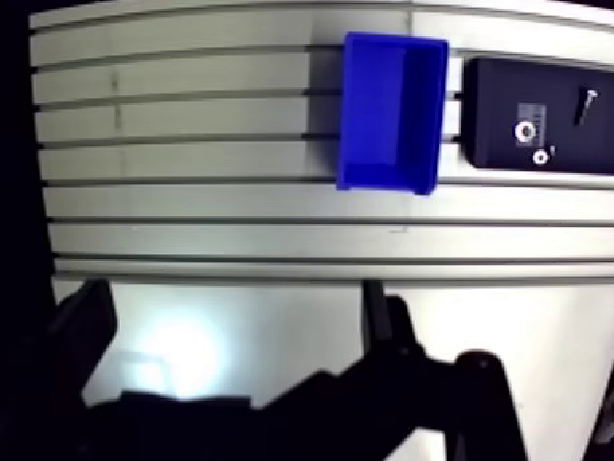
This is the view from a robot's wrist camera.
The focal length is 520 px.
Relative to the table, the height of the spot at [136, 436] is 51.0 centimeters.
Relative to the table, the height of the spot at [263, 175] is 0.0 centimeters.
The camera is 58.5 centimeters above the table.
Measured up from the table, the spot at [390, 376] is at 48.8 centimeters.
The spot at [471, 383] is 48.9 centimeters above the table.
